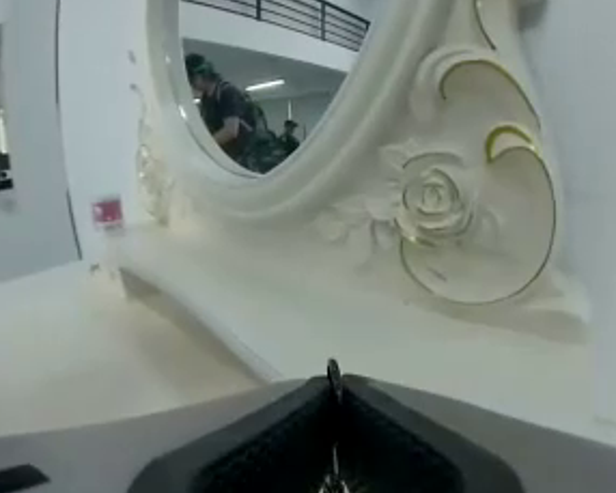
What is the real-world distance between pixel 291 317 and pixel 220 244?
0.21 meters

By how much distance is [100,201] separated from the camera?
1.573 ft

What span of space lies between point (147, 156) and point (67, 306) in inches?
11.04

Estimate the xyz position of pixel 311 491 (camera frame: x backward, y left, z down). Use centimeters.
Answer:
(-9.9, 0.1, 8.5)

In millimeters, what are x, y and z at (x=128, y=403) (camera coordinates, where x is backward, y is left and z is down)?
(-289, 177, 155)

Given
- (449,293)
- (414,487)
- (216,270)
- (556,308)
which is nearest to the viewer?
(414,487)

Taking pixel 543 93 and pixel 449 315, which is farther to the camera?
pixel 449 315

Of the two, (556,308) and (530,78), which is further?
(556,308)

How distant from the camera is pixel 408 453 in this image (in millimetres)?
73

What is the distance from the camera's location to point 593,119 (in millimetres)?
141

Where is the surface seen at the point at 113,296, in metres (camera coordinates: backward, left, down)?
(-0.490, 0.314, 0.083)

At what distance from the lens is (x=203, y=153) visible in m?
0.44

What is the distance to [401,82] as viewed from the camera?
20.4cm

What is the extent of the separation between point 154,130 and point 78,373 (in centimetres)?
36.9

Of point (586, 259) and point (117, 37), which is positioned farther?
point (117, 37)

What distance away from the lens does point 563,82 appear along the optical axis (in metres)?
0.14

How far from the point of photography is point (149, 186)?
0.54 m

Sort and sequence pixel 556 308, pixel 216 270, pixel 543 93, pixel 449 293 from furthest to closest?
pixel 216 270 → pixel 449 293 → pixel 556 308 → pixel 543 93

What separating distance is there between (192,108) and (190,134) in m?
0.05

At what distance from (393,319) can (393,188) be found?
0.344 feet

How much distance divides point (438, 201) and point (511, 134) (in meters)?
0.07

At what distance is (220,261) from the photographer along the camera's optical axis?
15.67 inches

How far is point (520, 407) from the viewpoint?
0.16 meters
